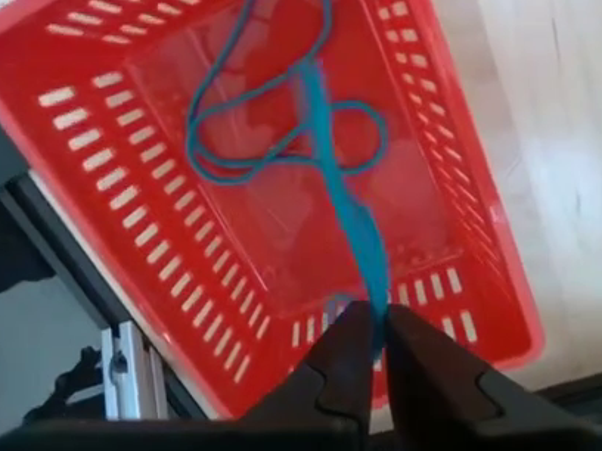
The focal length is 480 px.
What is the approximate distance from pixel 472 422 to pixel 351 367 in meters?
0.02

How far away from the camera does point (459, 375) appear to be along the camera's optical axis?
68 mm

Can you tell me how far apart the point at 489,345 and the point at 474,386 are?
9.4cm

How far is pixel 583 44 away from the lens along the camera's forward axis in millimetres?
155

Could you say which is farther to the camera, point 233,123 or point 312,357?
point 233,123

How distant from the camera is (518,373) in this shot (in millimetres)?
211

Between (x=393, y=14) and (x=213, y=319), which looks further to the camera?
(x=213, y=319)

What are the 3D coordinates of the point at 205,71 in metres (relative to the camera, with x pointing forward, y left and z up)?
(0.176, 0.034, 0.055)

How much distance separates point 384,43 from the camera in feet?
0.53

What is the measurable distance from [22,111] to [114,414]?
140 millimetres

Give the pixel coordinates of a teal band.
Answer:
[343,192]

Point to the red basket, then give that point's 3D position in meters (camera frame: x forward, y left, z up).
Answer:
[129,177], at (0.164, 0.057, 0.016)

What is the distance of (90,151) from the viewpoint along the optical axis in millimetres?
154

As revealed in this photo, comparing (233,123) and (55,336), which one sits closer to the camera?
(233,123)

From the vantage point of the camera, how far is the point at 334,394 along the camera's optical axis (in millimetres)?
63

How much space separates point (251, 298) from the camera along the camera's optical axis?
0.664ft

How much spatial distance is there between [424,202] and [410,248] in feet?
0.07

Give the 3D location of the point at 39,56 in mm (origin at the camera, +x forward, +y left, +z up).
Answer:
(139, 72, 47)

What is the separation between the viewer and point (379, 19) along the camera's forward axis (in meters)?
0.16
